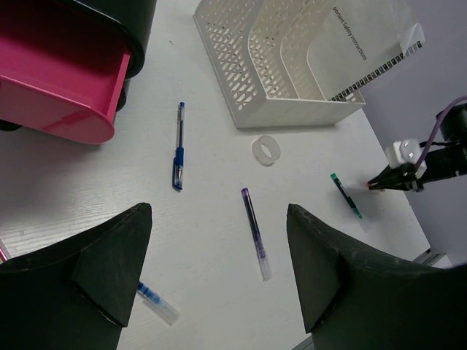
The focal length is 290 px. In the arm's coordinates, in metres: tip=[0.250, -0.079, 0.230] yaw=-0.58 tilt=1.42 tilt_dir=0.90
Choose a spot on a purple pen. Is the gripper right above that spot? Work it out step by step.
Purple pen: pixel (265, 267)
Where the gripper would land: (112, 274)
Error right in the picture ≈ 0.215 m
Error up in the picture ≈ 0.033 m
Picture right, in the arm's axes = (cos(yaw), sin(yaw)) = (cos(-0.58), sin(-0.58)) = (0.836, -0.548)
Picture up, in the arm's axes = (-sin(yaw), cos(yaw)) = (0.548, 0.836)
Move = error right * picture right + error up * picture up = 0.215 * (0.836, -0.548) + 0.033 * (0.548, 0.836) = (0.198, -0.090) m
New position = tip + move = (0.250, -0.079) + (0.198, -0.090) = (0.448, -0.169) m
Length of the move = sqrt(0.198^2 + (-0.090)^2) = 0.217 m
Lined up (within 0.02 m)? 0.217 >= 0.02, so no
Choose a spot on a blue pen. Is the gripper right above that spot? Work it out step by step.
Blue pen: pixel (177, 174)
Where the gripper would land: (112, 274)
Error right in the picture ≈ 0.058 m
Error up in the picture ≈ 0.141 m
Picture right, in the arm's axes = (cos(yaw), sin(yaw)) = (cos(-0.58), sin(-0.58)) = (0.836, -0.548)
Picture up, in the arm's axes = (-sin(yaw), cos(yaw)) = (0.548, 0.836)
Move = error right * picture right + error up * picture up = 0.058 * (0.836, -0.548) + 0.141 * (0.548, 0.836) = (0.126, 0.086) m
New position = tip + move = (0.250, -0.079) + (0.126, 0.086) = (0.376, 0.007) m
Length of the move = sqrt(0.126^2 + 0.086^2) = 0.153 m
Lined up (within 0.02 m)? 0.153 >= 0.02, so no
